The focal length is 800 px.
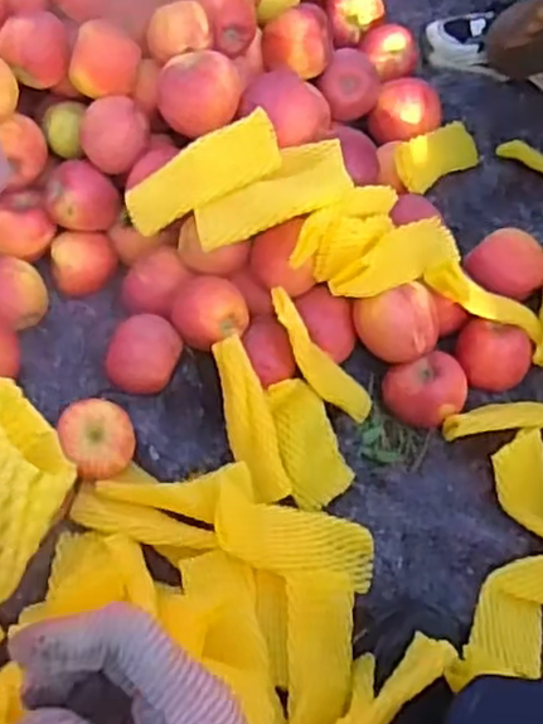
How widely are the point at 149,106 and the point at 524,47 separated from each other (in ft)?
1.515

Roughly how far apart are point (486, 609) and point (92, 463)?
405 millimetres

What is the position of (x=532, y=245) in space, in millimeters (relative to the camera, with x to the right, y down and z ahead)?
(299, -134, 936)

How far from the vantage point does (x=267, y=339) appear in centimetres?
85.9

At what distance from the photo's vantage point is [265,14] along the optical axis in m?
1.007

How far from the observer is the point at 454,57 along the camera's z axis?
1.137 metres

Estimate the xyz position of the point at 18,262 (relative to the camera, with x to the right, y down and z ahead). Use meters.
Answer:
(-0.283, -0.110, 0.880)

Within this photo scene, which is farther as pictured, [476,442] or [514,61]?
[514,61]

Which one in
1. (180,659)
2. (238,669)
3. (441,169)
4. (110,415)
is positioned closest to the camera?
(180,659)

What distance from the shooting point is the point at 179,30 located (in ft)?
2.733

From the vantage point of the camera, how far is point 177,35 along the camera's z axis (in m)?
0.835

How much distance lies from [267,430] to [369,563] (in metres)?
0.158

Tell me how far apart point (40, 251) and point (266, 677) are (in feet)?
1.696

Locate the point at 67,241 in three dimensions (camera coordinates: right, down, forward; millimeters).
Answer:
(-233, -137, 900)

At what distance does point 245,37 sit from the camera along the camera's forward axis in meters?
0.899

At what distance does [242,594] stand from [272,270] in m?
0.324

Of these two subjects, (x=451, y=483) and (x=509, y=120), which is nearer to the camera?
(x=451, y=483)

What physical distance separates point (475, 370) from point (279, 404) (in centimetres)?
23.4

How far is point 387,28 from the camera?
3.610 feet

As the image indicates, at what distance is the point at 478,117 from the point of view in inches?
43.24

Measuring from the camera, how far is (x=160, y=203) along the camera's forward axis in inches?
32.11

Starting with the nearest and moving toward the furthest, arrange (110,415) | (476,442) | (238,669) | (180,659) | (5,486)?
1. (5,486)
2. (180,659)
3. (238,669)
4. (110,415)
5. (476,442)

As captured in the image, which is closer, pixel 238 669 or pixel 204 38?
pixel 238 669
